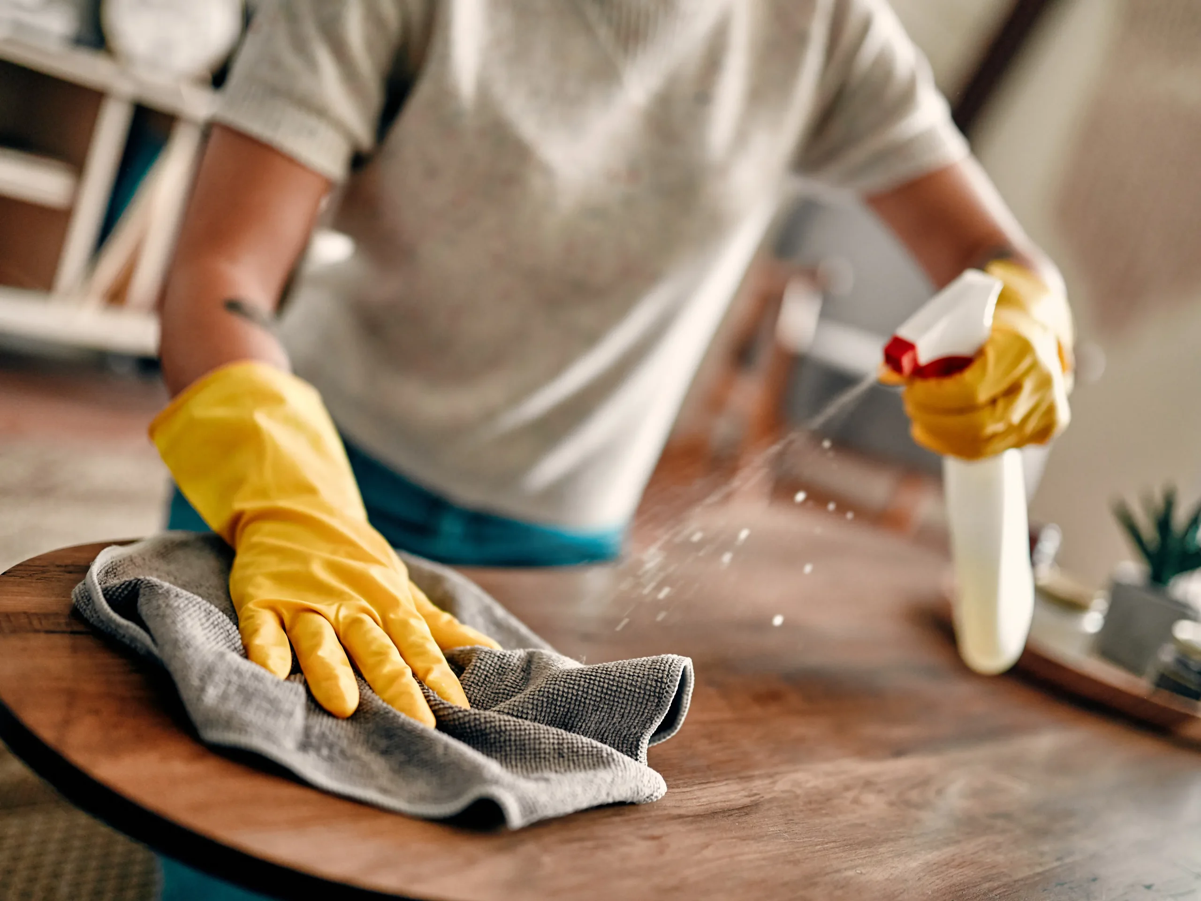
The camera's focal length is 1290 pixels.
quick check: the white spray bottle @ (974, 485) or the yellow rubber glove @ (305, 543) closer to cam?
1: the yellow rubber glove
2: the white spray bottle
1: the yellow rubber glove
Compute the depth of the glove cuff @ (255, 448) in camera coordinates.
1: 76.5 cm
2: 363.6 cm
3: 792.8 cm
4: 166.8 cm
1: 76.5 cm
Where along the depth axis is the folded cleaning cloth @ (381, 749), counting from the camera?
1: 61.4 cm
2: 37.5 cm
1: 61.4 cm
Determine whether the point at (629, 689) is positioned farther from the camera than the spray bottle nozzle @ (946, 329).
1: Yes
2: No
2: No
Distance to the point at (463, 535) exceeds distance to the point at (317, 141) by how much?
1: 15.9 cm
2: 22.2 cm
1: 15.9 cm
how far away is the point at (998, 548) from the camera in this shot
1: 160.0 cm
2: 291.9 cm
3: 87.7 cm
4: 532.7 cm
3: 87.7 cm
